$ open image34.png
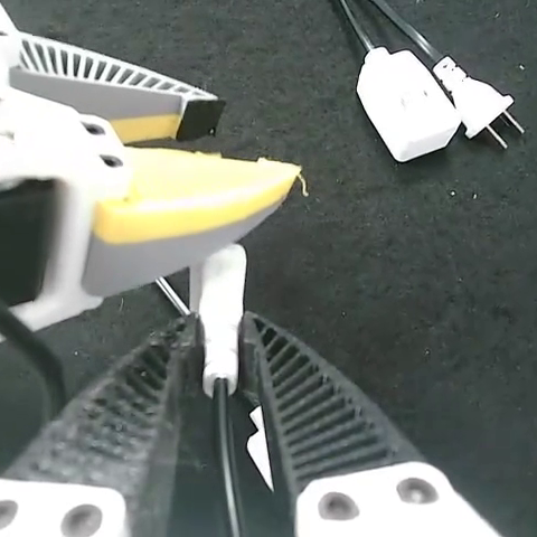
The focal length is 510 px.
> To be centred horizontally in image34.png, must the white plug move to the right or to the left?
Left.
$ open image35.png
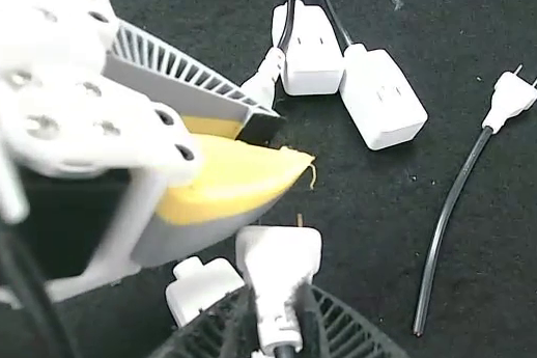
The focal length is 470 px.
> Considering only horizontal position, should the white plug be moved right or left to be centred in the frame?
Left.
